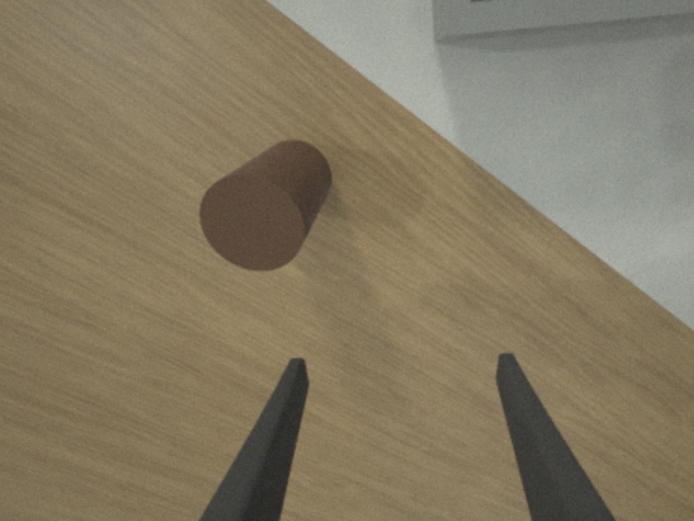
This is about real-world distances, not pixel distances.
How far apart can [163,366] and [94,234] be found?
74mm

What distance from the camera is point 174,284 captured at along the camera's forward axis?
0.201 metres

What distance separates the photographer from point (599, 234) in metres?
0.165

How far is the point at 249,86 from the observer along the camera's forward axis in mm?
161

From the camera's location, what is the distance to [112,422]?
0.246m

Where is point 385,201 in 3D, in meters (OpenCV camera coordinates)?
(0.019, -0.025, 0.172)

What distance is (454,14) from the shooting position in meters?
0.111

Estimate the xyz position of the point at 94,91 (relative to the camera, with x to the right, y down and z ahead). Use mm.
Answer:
(-90, -61, 169)

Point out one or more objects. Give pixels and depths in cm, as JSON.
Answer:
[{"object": "cylinder", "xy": [266, 206], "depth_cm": 11.5}]

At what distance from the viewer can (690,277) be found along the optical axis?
168mm

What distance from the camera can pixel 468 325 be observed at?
0.635 ft

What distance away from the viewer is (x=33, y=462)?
0.267m
